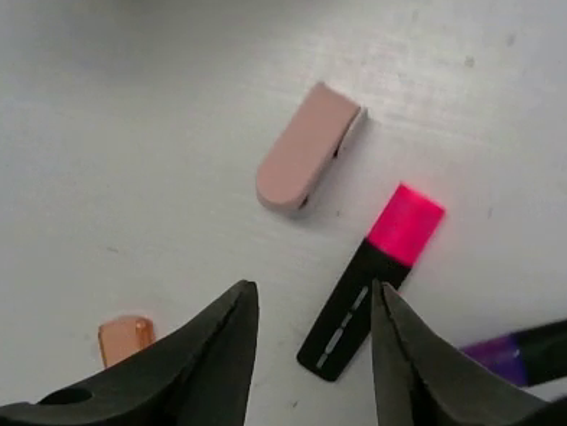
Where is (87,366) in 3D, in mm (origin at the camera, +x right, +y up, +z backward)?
(-108, -85, -322)

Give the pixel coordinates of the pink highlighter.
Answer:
[375,272]

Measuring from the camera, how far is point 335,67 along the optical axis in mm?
285

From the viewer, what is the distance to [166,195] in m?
0.307

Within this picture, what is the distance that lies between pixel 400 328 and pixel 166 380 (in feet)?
0.149

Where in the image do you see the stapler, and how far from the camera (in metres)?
(308, 152), 0.247 metres

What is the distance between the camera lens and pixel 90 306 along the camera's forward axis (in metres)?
0.320

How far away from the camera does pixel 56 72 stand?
12.47 inches

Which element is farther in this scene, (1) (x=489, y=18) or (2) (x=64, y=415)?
(1) (x=489, y=18)

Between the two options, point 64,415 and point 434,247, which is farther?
point 434,247

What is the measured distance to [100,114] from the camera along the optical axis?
313 millimetres

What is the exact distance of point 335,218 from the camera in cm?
28.8

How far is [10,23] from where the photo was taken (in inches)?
12.63

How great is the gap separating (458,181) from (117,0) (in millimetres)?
200

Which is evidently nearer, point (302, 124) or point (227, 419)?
point (227, 419)

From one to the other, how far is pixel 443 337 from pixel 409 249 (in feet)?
0.170

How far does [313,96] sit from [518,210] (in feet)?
0.376

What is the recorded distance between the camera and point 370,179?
0.931 ft

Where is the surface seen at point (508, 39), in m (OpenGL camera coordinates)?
(0.109, 0.084, -0.266)
